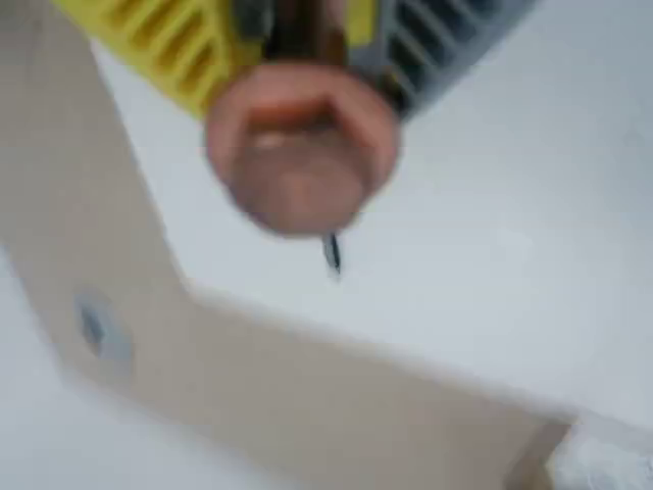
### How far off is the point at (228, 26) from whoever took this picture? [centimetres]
7.9 centimeters

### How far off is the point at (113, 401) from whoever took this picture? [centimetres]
27.4 centimeters

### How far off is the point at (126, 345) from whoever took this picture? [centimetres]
25.4 centimeters

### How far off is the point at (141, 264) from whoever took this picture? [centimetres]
22.5 centimeters

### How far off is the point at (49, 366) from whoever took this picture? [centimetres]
27.0 centimeters

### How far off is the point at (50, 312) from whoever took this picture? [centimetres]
26.8 centimeters

